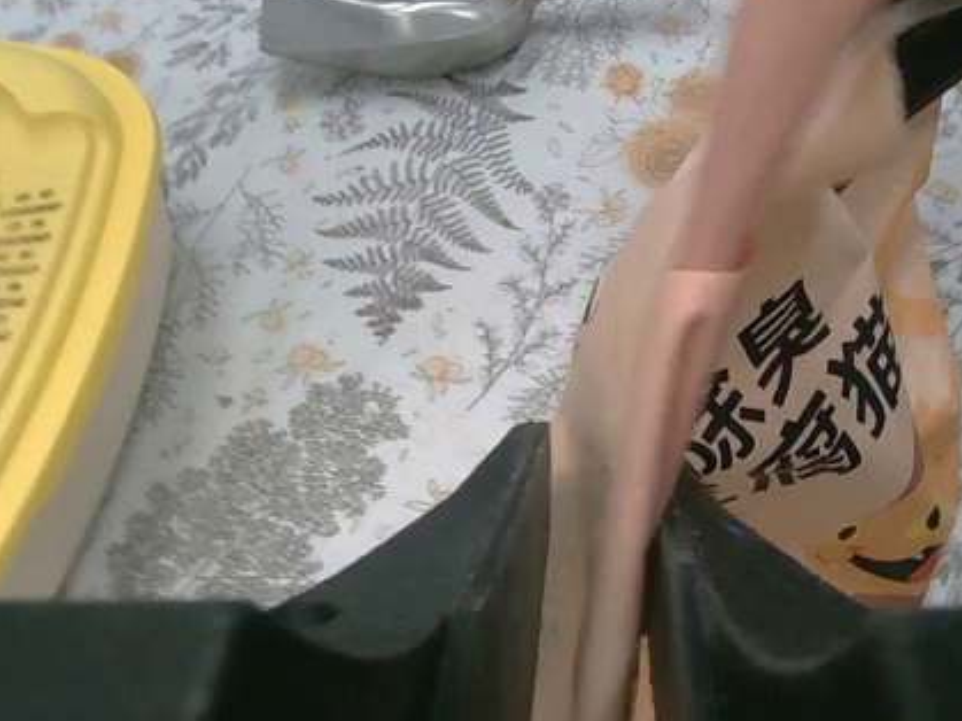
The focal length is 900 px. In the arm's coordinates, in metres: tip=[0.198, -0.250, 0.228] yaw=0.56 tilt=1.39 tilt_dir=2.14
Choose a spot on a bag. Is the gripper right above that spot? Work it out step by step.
Bag: at (871, 402)
Going straight down, the gripper lands at: (607, 673)
Error right in the image ≈ 0.062 m
Error up in the image ≈ 0.031 m
Image right, in the arm's axes = (cos(yaw), sin(yaw)) = (cos(0.56), sin(0.56)) = (0.847, 0.531)
Image up, in the arm's axes = (-sin(yaw), cos(yaw)) = (-0.531, 0.847)
Move = error right * image right + error up * image up = 0.062 * (0.847, 0.531) + 0.031 * (-0.531, 0.847) = (0.036, 0.059) m
Target = tip + move = (0.198, -0.250) + (0.036, 0.059) = (0.234, -0.191) m
Distance to move = sqrt(0.036^2 + 0.059^2) = 0.069 m
Lined up (within 0.02 m)? 0.069 >= 0.02, so no
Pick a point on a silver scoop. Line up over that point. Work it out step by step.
Silver scoop: at (430, 3)
Going straight down, the gripper lands at: (607, 673)
Error right in the image ≈ -0.094 m
Error up in the image ≈ 0.330 m
Image right, in the arm's axes = (cos(yaw), sin(yaw)) = (cos(0.56), sin(0.56)) = (0.847, 0.531)
Image up, in the arm's axes = (-sin(yaw), cos(yaw)) = (-0.531, 0.847)
Move = error right * image right + error up * image up = -0.094 * (0.847, 0.531) + 0.330 * (-0.531, 0.847) = (-0.255, 0.230) m
Target = tip + move = (0.198, -0.250) + (-0.255, 0.230) = (-0.057, -0.020) m
Distance to move = sqrt((-0.255)^2 + 0.230^2) = 0.343 m
Lined up before the move (within 0.02 m)? 0.343 >= 0.02, so no
